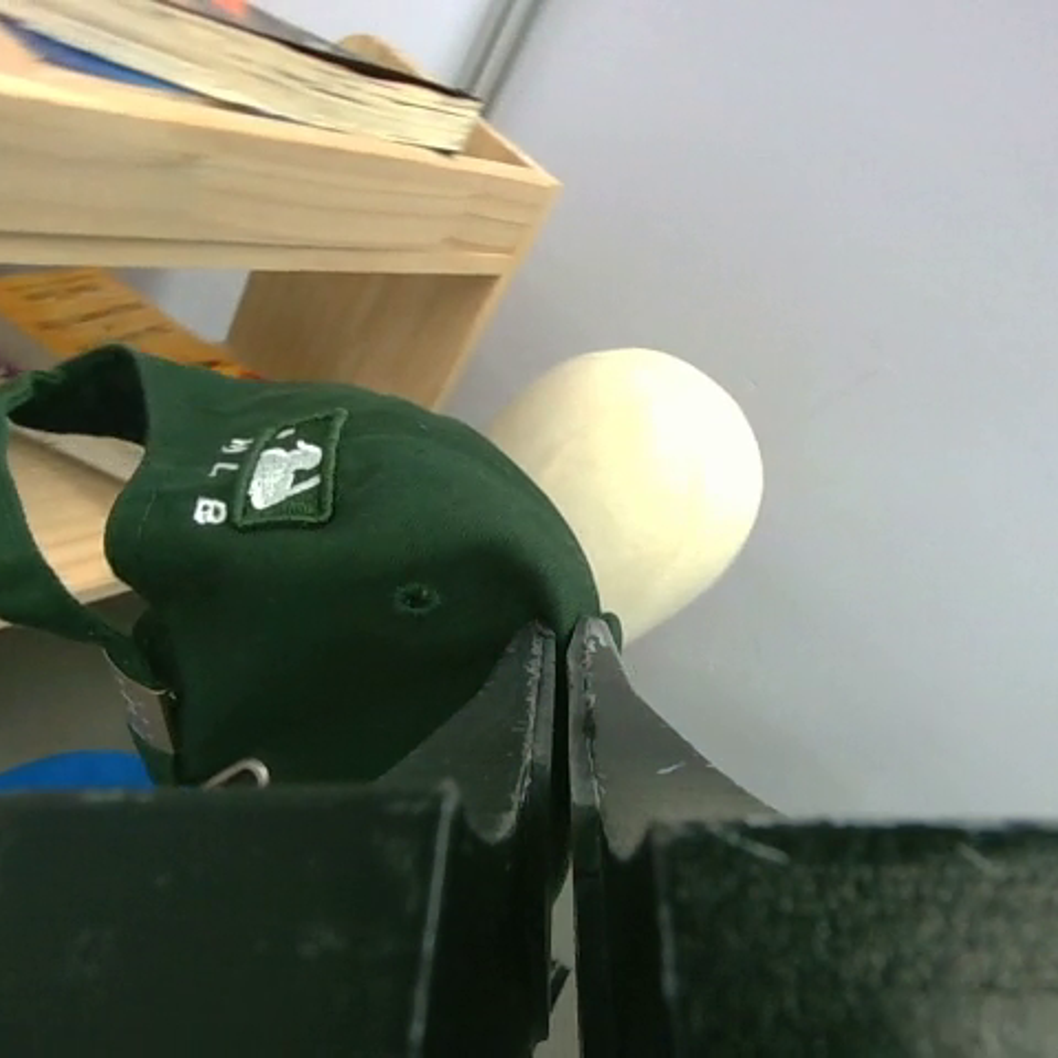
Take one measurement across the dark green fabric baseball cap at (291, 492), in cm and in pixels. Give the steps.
Real span: about 7.6 cm
Endpoints: (116, 669), (388, 396)
Apparent span = sqrt((388 - 116)^2 + (669 - 396)^2) = 385 px
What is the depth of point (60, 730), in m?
0.619
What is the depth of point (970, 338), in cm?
62.5
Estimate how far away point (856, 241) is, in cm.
65.4
